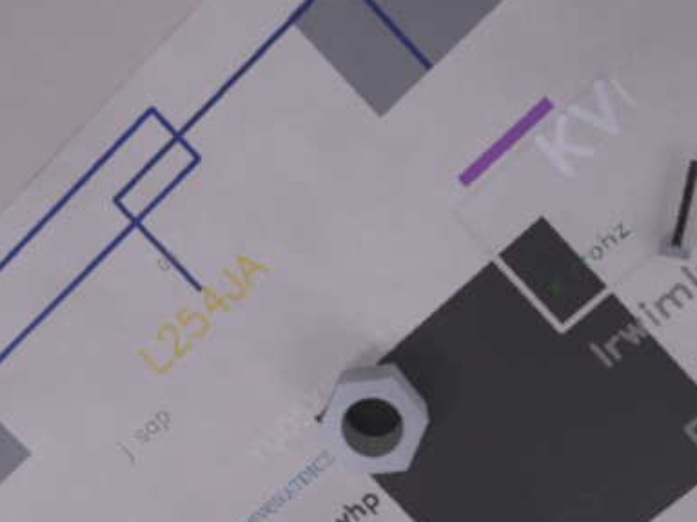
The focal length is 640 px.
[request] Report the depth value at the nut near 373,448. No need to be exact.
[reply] 22 centimetres
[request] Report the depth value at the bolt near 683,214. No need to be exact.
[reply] 21 centimetres
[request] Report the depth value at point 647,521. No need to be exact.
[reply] 23 centimetres
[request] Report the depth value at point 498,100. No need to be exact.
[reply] 21 centimetres
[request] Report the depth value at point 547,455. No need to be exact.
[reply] 22 centimetres
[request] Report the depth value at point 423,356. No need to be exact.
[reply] 22 centimetres
